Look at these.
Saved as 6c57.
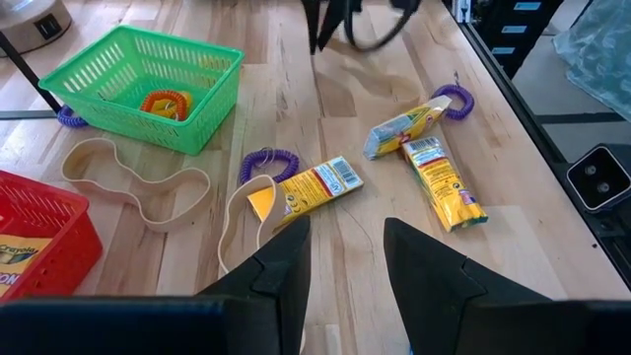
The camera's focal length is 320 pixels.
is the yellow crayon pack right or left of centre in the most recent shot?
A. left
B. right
B. right
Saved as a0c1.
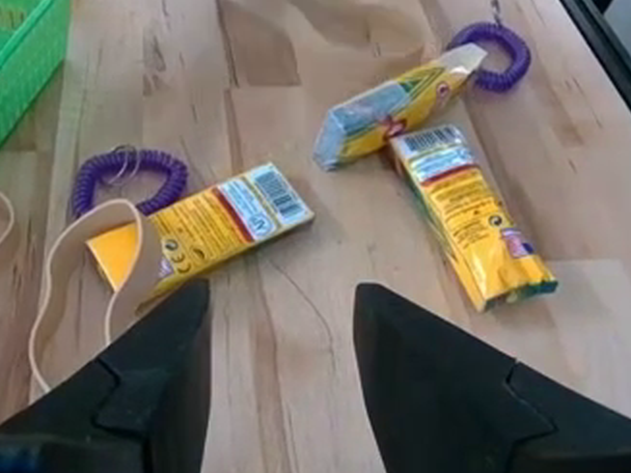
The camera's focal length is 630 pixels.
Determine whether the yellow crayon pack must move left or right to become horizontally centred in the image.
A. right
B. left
B. left
